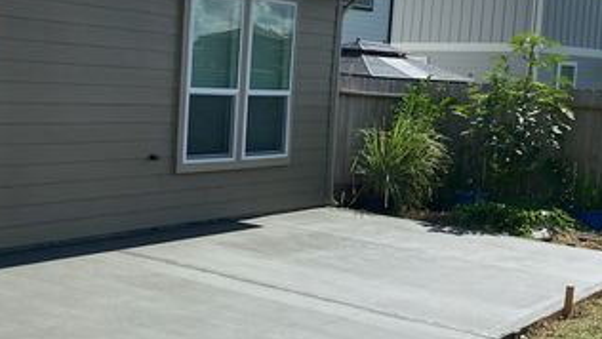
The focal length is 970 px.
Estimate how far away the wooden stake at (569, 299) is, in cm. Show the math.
Edges: (571, 284), (566, 318)
Physical size ≈ 22.5 cm
Apparent size = √((571 - 566)² + (318 - 284)²) = 34 px
Distance from the camera = focal length × physical size / apparent size = 970 × 22.5 / 34 = 641.9 cm
